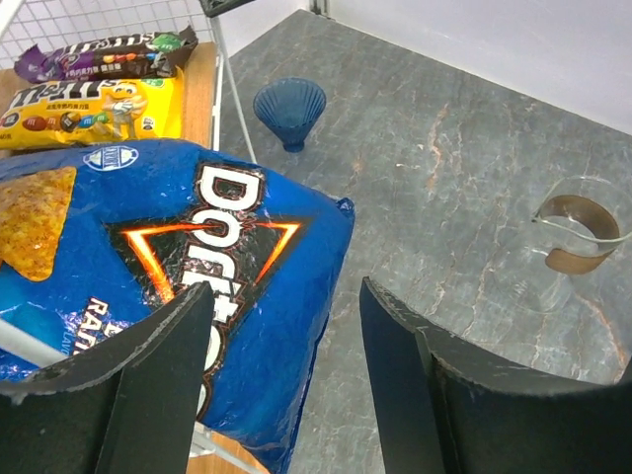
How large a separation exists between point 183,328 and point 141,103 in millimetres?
215

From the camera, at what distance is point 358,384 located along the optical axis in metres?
0.43

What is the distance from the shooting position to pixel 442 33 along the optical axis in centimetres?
72.7

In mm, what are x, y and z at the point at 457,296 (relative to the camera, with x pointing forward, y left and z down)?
(483, -156, 66)

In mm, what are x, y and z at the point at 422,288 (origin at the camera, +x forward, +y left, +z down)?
(489, -119, 59)

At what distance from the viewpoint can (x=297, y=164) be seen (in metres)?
0.60

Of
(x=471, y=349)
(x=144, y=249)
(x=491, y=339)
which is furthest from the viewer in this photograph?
(x=491, y=339)

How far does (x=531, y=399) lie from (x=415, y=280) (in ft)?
1.50

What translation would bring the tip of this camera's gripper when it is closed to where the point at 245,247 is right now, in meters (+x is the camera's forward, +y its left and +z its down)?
(0.061, 0.024, -0.014)

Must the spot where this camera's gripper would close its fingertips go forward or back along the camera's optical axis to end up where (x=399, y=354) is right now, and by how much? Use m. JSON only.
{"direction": "back", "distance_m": 0.049}

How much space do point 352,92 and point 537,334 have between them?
0.44 m

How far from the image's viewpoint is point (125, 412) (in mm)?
69

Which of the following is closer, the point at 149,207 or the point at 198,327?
the point at 198,327

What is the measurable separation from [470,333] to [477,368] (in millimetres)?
411

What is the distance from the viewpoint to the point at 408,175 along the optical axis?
0.58 meters

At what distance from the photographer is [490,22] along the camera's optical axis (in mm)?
673

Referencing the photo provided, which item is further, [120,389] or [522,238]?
[522,238]

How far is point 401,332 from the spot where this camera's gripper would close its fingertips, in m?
0.06

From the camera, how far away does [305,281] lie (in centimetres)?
22.0

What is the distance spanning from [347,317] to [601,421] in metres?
0.44

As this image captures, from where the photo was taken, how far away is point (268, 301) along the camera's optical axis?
20.4 centimetres

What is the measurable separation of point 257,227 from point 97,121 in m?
0.14

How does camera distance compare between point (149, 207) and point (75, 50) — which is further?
point (75, 50)

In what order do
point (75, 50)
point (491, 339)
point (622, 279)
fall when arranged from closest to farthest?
1. point (75, 50)
2. point (491, 339)
3. point (622, 279)

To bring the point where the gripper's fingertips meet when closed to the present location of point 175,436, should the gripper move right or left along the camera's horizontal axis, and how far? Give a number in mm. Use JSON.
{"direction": "left", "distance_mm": 22}

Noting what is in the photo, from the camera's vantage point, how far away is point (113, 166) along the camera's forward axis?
220 mm

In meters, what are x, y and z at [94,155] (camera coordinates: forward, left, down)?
(0.225, 0.121, -0.044)
